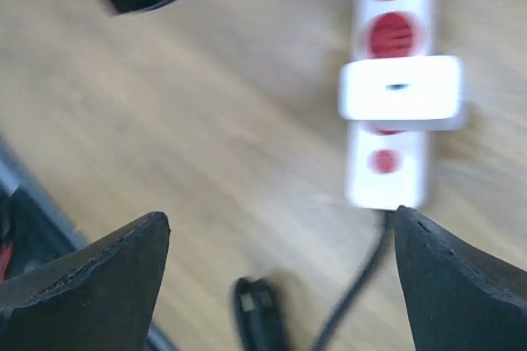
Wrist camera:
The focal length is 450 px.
| fingers to the white charger located at <401, 92> forward along the gripper's pointing direction | 91 millimeters |
| left or right from the gripper to the white charger located at <401, 92> | right |
